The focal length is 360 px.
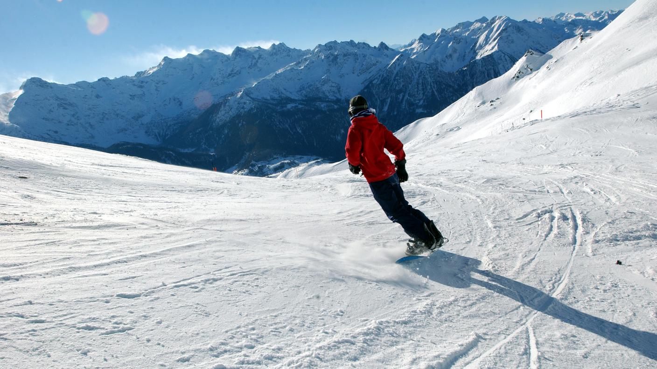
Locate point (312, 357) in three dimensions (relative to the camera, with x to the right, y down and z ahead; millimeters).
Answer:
(-121, 1298, 2707)

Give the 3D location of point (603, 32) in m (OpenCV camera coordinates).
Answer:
(47.06, -26.03, 61.81)

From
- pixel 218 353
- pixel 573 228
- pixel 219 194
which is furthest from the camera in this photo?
pixel 219 194

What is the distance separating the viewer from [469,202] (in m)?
8.23

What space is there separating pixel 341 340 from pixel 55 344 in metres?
2.06

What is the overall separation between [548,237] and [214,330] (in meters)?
5.22

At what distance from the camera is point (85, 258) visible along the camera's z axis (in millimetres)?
4125

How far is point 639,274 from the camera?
13.9 feet

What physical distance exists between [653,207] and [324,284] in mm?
6701

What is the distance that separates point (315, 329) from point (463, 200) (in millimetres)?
6414

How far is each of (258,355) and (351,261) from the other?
7.78 feet

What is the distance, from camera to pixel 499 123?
164 ft

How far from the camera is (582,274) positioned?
14.4 feet

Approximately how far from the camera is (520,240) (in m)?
5.64

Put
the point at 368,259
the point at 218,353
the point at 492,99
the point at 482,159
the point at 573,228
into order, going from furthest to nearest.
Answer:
the point at 492,99
the point at 482,159
the point at 573,228
the point at 368,259
the point at 218,353

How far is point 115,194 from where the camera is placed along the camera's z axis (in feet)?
29.0

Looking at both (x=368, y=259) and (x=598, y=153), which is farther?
(x=598, y=153)

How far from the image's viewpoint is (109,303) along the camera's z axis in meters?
3.14

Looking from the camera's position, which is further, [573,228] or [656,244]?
[573,228]

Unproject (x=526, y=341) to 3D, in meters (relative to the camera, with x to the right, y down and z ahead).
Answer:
(1.71, 1.36, 3.11)

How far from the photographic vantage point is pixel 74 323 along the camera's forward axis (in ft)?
9.07

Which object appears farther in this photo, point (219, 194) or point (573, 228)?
point (219, 194)

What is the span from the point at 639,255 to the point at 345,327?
4.28 m
